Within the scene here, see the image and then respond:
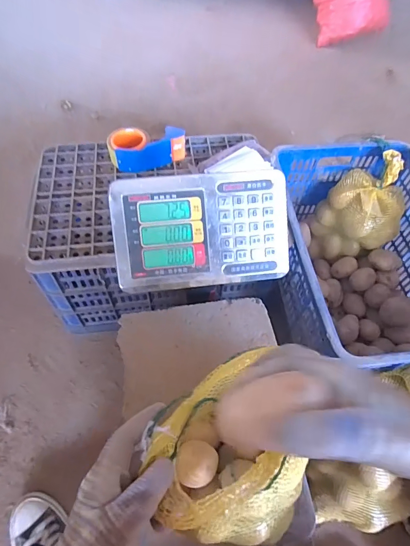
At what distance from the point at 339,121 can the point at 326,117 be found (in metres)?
0.05

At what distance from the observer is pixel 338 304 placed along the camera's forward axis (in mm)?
884

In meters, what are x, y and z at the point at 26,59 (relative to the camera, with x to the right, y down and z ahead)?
(-0.763, -0.914, 1.484)

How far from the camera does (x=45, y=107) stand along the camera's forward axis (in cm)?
127.7

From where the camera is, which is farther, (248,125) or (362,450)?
(248,125)

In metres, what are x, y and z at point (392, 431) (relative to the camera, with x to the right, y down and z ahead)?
(0.112, 0.095, 0.208)

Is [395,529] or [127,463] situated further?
[395,529]

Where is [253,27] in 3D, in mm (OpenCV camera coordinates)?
(251, -1265, 1789)

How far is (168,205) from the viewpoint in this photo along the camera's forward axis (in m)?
0.50

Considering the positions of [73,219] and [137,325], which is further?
[73,219]

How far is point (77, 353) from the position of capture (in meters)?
0.82

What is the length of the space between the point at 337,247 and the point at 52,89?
121.8cm

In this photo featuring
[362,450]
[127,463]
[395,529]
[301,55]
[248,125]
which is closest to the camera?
[362,450]

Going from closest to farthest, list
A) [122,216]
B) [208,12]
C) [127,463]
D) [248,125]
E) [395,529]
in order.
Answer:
[127,463] → [122,216] → [395,529] → [248,125] → [208,12]

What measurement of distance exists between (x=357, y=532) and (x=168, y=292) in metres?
0.60

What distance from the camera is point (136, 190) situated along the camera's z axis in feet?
1.59

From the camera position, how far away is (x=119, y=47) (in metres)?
1.62

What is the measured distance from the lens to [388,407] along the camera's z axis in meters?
0.22

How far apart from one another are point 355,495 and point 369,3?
189.6cm

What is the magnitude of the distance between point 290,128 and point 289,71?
1.500 feet

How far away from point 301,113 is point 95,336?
1.15 meters

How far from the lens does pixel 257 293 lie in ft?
2.66

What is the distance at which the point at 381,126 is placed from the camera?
1.33m
